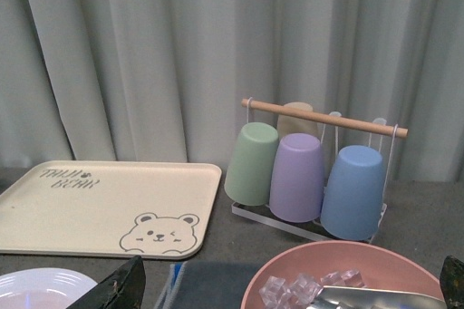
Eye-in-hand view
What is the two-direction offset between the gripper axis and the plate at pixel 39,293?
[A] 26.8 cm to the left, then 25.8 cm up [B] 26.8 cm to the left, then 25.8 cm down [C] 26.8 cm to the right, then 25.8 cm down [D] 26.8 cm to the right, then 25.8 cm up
B
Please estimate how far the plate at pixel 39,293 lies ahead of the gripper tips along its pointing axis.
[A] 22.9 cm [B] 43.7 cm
A
